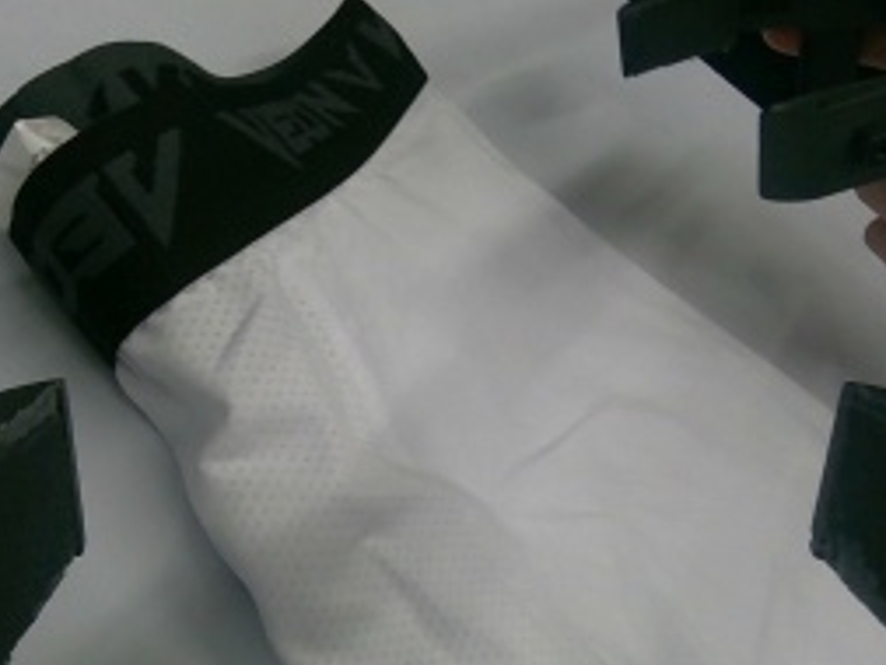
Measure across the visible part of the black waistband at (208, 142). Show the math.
Real span ≈ 5.1 cm
Edges: (133, 42), (271, 227)
Span in the image = √((271 - 133)² + (227 - 42)²) = 231 px
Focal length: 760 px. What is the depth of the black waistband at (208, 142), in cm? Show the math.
Depth = focal length · real span / span in the image = 760 · 5.1 / 231 = 16.8 cm
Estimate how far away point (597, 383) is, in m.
0.232
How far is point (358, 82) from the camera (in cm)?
23.4
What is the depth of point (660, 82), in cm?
37.5
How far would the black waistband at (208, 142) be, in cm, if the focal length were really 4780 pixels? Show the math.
Depth = focal length · real span / span in the image = 4780 · 5.1 / 231 = 105.5 cm
